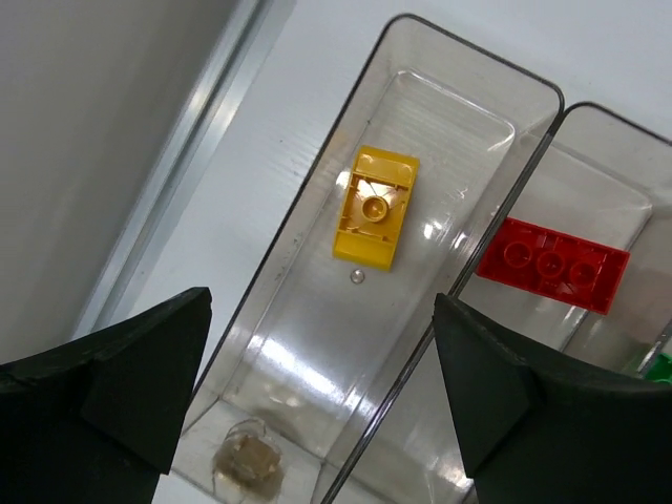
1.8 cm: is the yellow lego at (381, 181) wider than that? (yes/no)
yes
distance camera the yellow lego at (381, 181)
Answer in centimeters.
Roughly 21 cm.
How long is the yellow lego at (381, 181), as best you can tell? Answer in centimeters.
Estimated 6 cm.
